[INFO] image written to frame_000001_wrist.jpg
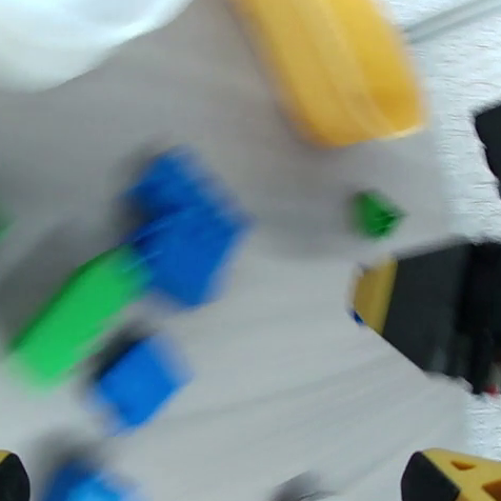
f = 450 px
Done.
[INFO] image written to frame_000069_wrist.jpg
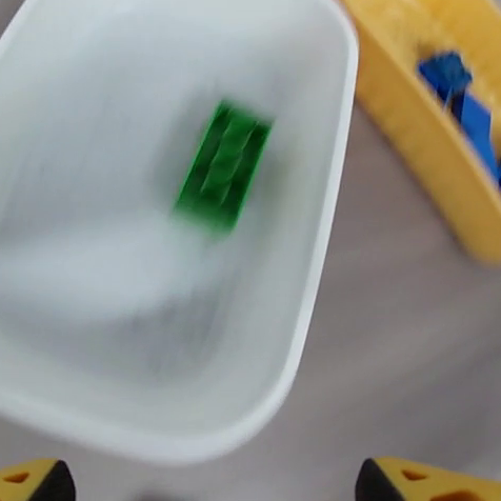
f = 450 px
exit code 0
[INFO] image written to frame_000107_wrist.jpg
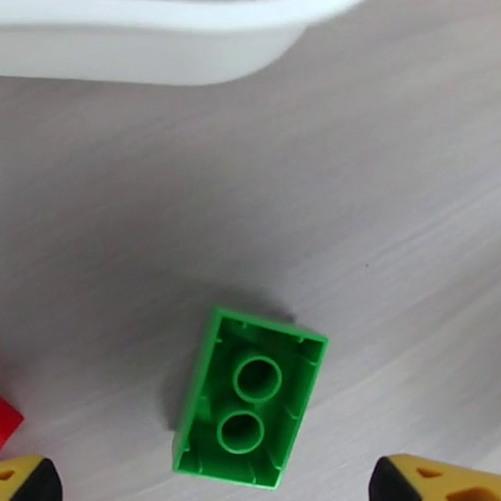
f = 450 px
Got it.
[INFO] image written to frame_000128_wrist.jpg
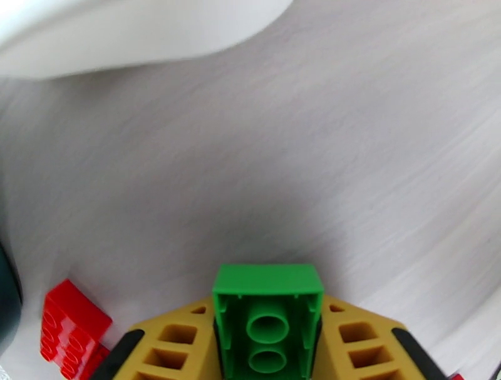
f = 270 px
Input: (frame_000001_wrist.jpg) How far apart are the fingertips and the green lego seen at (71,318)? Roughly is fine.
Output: roughly 4 inches
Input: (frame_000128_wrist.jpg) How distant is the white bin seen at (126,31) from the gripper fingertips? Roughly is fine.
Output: Around 4 inches, I'd say.
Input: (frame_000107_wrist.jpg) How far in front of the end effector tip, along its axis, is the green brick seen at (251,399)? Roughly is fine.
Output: 1 inch from the fingertips.
